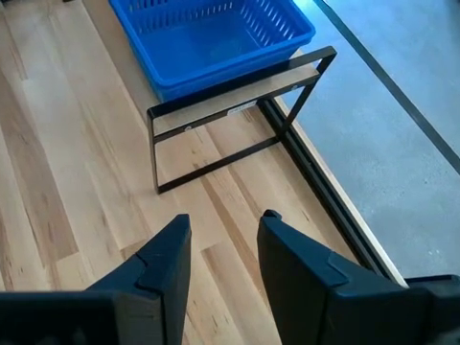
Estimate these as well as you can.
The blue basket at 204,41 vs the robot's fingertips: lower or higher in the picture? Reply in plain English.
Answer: In the picture, the blue basket at 204,41 appears higher than the robot's fingertips.
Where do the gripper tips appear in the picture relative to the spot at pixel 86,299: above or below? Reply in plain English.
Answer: The gripper tips appear above the spot at pixel 86,299 in the picture.
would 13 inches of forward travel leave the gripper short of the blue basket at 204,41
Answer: no
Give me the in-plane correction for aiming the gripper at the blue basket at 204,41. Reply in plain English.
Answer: The gripper is lined up with the blue basket at 204,41 once it moves 0.2 inches to the left and 2.8 inches up.
